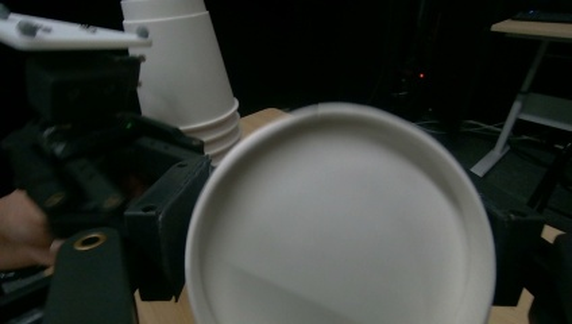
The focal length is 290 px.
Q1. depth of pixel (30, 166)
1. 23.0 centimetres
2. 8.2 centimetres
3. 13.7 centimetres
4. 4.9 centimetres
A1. 3. 13.7 centimetres

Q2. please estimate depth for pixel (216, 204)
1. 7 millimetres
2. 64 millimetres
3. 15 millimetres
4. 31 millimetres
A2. 2. 64 millimetres

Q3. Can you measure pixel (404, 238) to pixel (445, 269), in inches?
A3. 0.4 inches

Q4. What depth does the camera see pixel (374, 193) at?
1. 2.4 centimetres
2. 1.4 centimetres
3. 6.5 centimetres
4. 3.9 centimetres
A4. 3. 6.5 centimetres

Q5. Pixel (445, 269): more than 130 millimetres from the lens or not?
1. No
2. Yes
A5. 1. No

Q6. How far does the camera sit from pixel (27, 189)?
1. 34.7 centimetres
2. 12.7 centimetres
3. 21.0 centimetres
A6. 2. 12.7 centimetres

